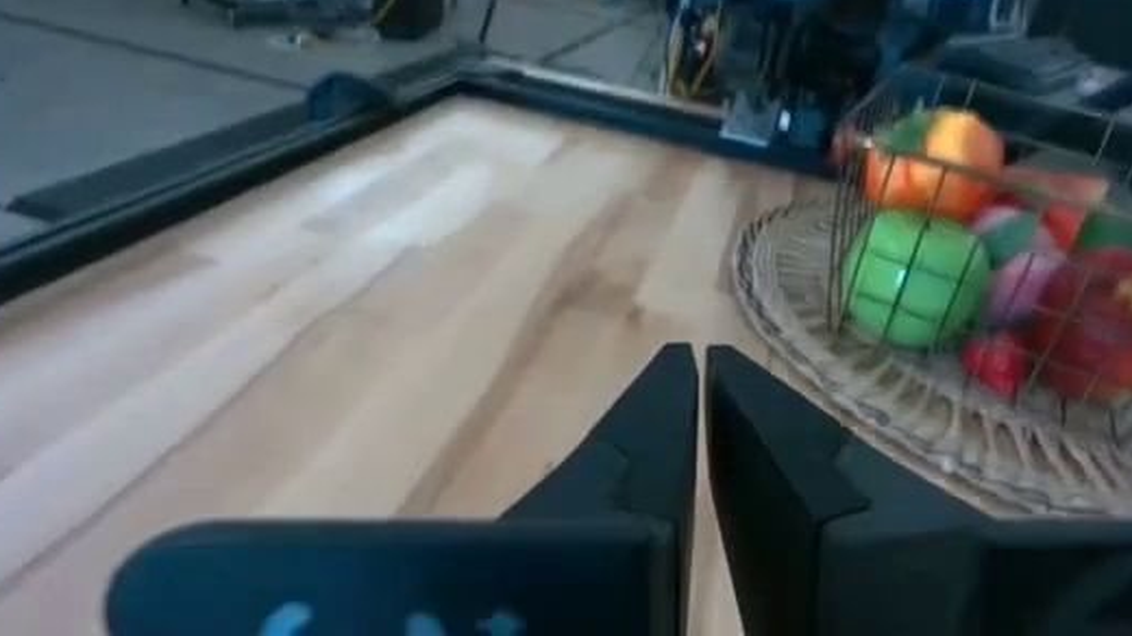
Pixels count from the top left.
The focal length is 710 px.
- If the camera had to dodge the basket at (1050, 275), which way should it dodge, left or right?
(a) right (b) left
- b
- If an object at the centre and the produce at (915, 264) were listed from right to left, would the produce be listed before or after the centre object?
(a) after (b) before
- b
